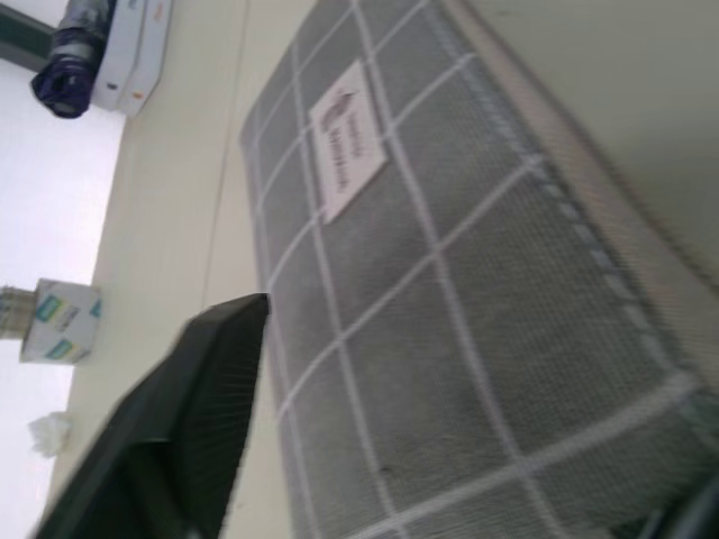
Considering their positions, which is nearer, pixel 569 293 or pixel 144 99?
pixel 569 293

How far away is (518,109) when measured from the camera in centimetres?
10.0

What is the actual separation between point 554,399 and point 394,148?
7.9 centimetres

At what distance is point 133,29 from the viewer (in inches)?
18.95

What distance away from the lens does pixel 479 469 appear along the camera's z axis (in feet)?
0.287

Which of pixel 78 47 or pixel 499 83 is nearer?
pixel 499 83

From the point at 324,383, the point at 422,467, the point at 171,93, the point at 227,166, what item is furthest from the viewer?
the point at 171,93

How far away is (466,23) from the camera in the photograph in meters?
0.117

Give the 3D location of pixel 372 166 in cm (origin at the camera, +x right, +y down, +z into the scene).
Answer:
(0.4, -3.2, 13.1)

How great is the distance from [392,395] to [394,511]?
1.02 inches

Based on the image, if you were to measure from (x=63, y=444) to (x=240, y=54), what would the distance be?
45.4cm

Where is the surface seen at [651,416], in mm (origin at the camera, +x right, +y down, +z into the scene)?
(45, 22, 67)

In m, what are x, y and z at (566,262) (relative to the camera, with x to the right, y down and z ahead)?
(0.039, -0.002, 0.082)

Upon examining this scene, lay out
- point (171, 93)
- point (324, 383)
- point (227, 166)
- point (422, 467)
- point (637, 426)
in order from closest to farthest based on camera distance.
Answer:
point (637, 426), point (422, 467), point (324, 383), point (227, 166), point (171, 93)

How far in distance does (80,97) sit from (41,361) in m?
0.288

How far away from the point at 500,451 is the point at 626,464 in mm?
22

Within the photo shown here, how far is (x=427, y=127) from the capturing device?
117 mm

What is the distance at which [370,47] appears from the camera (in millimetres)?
140

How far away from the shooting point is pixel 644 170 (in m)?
0.087

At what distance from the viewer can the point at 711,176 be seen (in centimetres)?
8.0

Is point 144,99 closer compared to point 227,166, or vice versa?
point 227,166

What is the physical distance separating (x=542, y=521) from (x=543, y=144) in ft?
0.239

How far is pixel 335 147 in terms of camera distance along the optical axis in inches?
5.56
